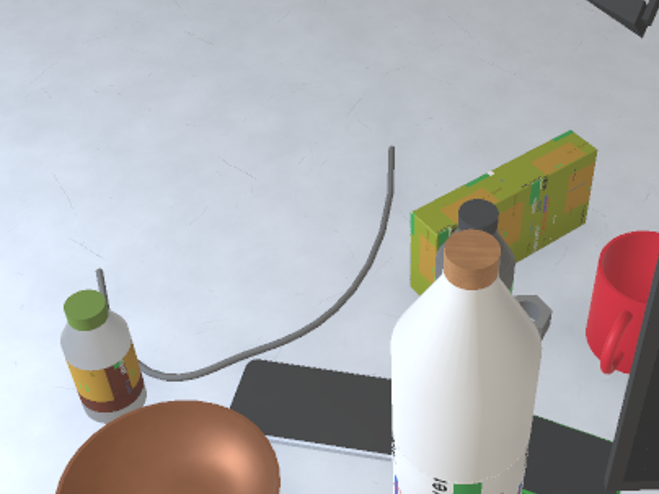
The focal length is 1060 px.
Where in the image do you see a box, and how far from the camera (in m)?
(524,201), 0.923 m

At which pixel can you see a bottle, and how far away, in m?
(462, 424), 0.595 m

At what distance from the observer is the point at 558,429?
834 mm

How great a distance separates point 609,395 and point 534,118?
1.222 ft

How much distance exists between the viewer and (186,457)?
83.8cm

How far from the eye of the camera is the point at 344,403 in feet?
2.838

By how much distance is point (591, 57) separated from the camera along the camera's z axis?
1.203 metres

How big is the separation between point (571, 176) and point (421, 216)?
0.508ft

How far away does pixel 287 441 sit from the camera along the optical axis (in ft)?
2.769

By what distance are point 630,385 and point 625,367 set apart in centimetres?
31.8

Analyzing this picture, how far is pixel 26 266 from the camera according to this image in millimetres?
1007

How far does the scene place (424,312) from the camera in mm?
586

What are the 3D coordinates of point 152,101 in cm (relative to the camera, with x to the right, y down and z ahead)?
(-18.8, -15.6, 117.6)

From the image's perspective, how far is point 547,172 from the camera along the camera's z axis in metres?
0.925

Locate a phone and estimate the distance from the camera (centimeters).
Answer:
[317, 408], 86.3 centimeters

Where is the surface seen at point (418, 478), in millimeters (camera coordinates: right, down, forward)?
(55, 143, 652)
